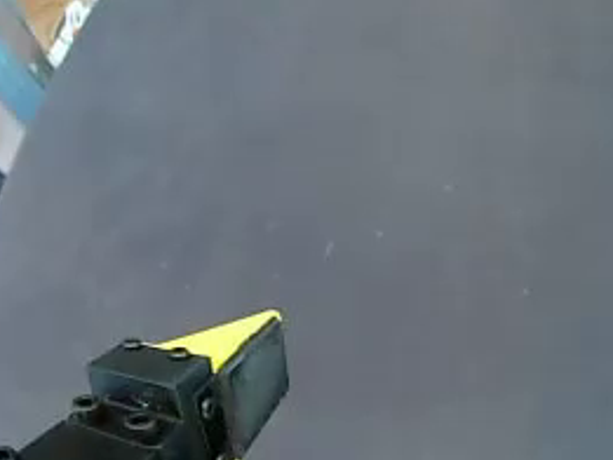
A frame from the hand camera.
[INFO] pixel (588, 416) distance to camera: 0.302m.
[INFO] pixel (128, 102) depth (from camera): 0.448m.
[INFO] nearer of pixel (196, 52) and pixel (524, 322): Pixel (524, 322).
[INFO] pixel (531, 113) camera range: 0.375m.
[INFO] pixel (38, 198) z distance from camera: 0.436m.
[INFO] sensor-to-pixel (118, 212) distance: 0.415m.
